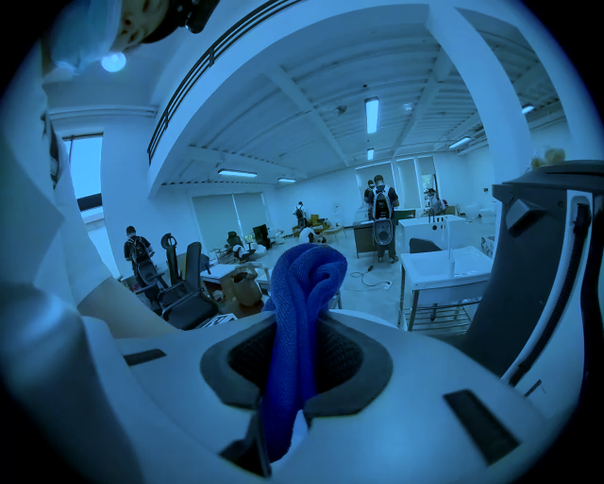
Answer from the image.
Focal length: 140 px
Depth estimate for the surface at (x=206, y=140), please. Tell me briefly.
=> Looks like 1.92 m.
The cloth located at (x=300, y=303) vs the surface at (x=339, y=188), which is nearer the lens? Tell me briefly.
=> the cloth located at (x=300, y=303)
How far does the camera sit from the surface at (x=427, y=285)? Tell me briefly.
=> Somewhere near 0.65 m.
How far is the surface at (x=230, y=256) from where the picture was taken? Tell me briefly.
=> 4.43 m from the camera.
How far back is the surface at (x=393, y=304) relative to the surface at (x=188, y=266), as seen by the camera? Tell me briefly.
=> 0.32 m behind.
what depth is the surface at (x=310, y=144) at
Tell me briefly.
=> Somewhere near 3.14 m.
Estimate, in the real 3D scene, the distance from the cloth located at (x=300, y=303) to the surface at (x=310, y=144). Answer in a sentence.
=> I get 3.89 m.
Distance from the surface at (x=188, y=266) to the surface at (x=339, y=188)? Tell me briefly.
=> Estimated: 5.16 m.
